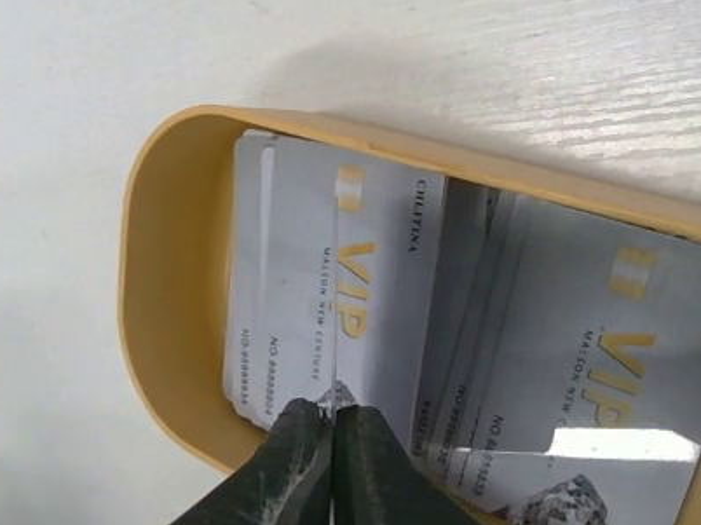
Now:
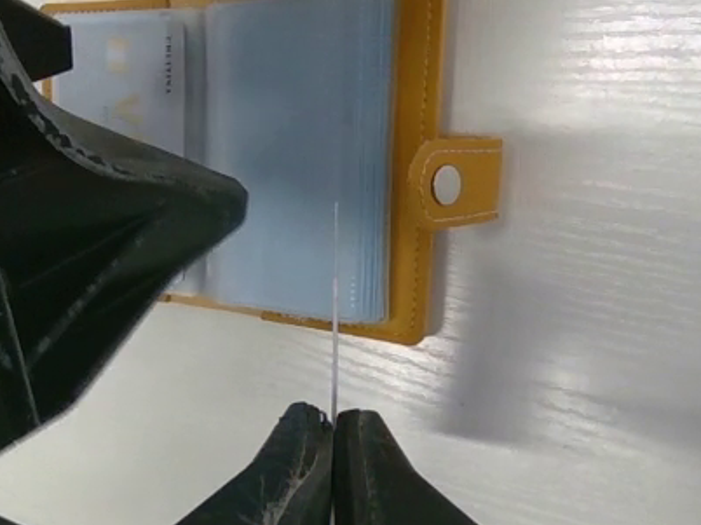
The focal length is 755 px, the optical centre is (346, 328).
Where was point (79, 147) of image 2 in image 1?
moved
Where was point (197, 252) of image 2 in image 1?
moved
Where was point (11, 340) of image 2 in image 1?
moved
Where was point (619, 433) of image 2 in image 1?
out of view
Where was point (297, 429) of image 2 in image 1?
on the gripper
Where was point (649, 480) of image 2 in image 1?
out of view
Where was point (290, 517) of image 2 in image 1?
on the gripper
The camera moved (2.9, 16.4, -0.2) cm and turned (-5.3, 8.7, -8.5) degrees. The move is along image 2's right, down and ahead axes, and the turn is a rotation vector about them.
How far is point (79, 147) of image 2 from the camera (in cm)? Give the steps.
Match in image 1: it moved, so can't triangulate
Depth ≈ 14.0 cm
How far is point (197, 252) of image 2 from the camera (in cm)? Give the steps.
Match in image 1: it moved, so can't triangulate
Depth ≈ 18.1 cm
